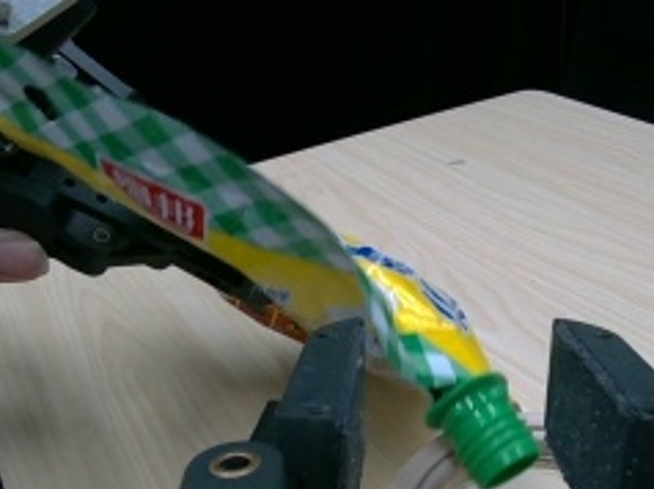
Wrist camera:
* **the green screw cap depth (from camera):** 14.4 cm
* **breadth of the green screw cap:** 1.7 cm
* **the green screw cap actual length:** 2.5 cm
